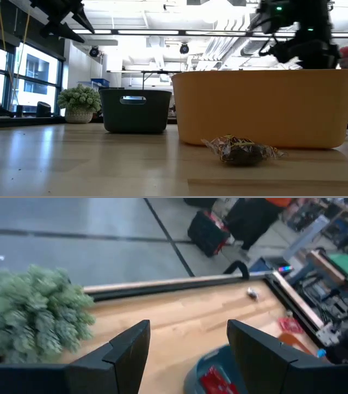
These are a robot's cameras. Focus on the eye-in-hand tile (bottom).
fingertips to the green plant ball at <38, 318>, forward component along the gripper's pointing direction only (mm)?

100

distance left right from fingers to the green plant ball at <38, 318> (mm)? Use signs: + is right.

-183

